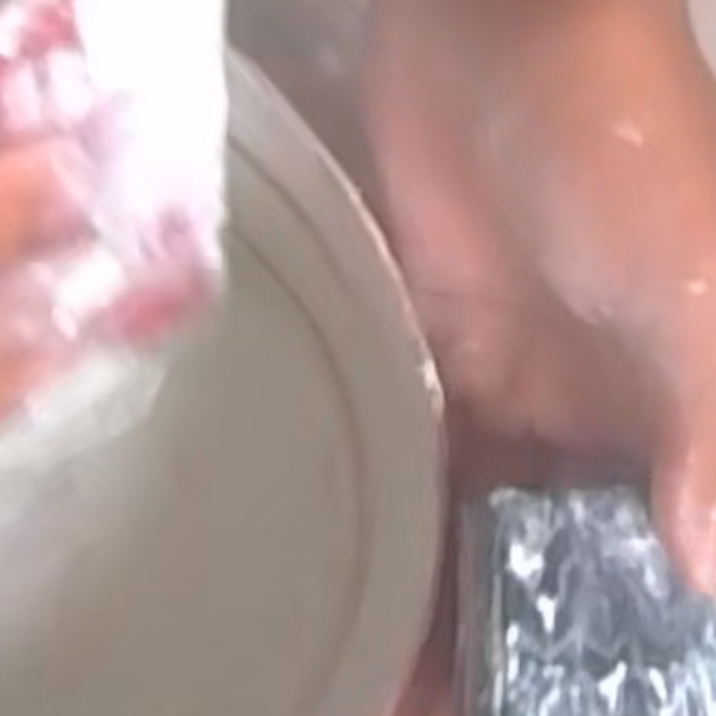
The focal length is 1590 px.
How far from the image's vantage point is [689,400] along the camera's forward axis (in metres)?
0.27

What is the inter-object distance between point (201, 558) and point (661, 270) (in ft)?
0.47

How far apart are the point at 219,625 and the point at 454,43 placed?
0.15 metres

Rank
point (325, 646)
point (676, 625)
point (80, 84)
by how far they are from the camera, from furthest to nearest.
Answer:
point (325, 646) > point (676, 625) > point (80, 84)

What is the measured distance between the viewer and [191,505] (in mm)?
357

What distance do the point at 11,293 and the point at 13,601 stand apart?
117 mm

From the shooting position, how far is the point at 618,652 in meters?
0.28

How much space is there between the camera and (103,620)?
0.35m

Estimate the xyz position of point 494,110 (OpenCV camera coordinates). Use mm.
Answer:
(23, -41, 263)

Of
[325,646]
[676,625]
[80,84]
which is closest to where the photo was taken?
[80,84]

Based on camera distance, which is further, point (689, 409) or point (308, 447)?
point (308, 447)

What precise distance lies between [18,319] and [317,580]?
4.64 inches

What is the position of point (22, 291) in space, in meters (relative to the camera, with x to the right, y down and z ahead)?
(-0.053, -0.011, 0.259)

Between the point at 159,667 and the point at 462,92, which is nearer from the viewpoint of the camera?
the point at 462,92

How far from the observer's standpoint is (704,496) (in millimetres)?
270

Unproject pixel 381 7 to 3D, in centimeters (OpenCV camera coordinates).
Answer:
(0.4, -6.4, 29.4)

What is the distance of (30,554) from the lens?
356 mm

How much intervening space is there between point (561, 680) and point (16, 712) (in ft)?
0.45

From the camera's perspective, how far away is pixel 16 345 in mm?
259

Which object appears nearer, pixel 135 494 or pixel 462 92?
pixel 462 92

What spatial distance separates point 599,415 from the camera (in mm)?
291

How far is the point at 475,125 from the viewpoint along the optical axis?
26.8 centimetres

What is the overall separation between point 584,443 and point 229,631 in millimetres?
101
